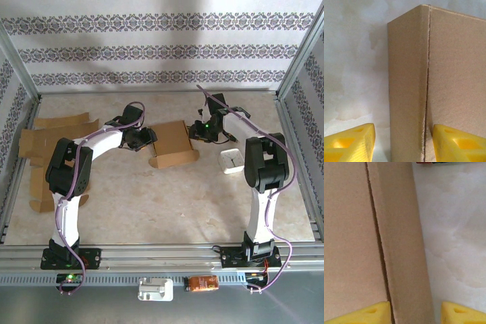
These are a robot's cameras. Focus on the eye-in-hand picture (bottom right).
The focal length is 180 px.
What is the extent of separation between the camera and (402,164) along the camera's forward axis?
120mm

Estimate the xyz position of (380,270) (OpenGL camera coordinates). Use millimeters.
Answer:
(-13, -15, -98)

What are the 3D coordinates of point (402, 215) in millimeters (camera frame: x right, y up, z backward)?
(-2, 18, -114)

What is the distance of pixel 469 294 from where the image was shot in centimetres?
13.0

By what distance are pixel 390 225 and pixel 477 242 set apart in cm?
6.3

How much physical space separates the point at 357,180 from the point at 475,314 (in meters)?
0.087

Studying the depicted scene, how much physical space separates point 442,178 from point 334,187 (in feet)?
0.238

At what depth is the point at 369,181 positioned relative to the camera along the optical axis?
9.4 cm

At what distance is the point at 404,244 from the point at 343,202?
0.142 ft

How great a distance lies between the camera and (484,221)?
117 mm

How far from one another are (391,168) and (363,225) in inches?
1.54

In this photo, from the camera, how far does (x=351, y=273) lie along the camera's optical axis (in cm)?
11.1

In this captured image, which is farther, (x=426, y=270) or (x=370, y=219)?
(x=426, y=270)

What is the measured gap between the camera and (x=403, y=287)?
0.346ft

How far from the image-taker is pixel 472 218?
0.120 m

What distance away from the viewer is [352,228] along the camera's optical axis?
0.104 m

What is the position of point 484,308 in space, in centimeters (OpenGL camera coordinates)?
(5.8, -4.7, -12.5)

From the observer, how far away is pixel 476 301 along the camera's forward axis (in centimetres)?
12.8

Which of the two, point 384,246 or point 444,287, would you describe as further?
point 444,287

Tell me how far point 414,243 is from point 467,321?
6.6 cm
